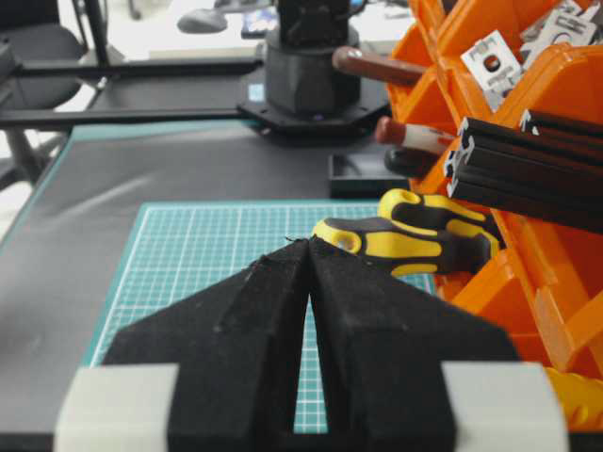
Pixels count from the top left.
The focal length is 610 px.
Q1. Are the camera and the point at column 172, row 24 separated by more than 48 cm?
A1. Yes.

Q2. Looking at this photo, what's the depth of the point at column 77, row 129?
A2. 69.3 cm.

Q3. What depth would a depth sensor at the camera report for the point at column 424, row 173?
A3. 38.6 cm.

Q4. From the camera, how far is the point at column 395, row 225?
A4. 29.2 cm.

Q5. Pick the nearer of the point at column 561, row 384 and the point at column 342, row 107.
A5. The point at column 561, row 384.

